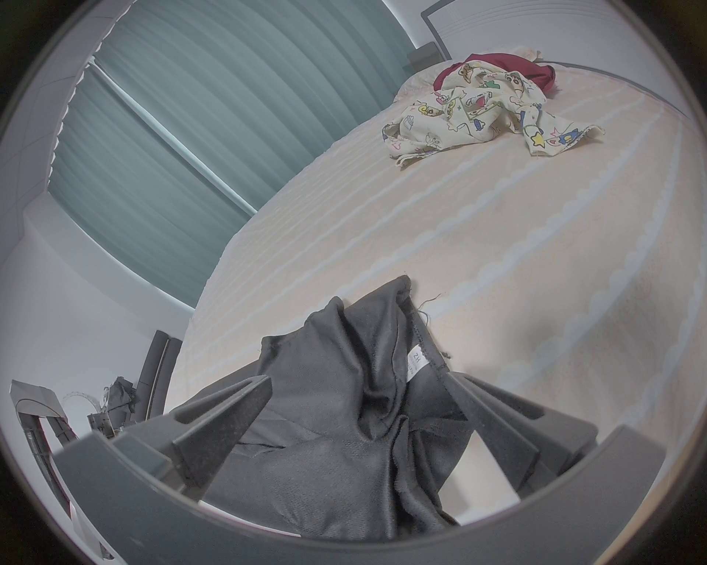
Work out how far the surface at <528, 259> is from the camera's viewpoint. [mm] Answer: 123 mm or so.
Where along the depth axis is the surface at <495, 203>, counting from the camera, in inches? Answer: 6.6 in or so.
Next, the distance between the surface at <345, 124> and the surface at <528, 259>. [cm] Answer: Somewhere around 154.3 cm.
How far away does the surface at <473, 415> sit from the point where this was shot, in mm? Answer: 61 mm.
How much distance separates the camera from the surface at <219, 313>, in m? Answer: About 0.512 m.
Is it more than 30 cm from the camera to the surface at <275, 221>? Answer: Yes
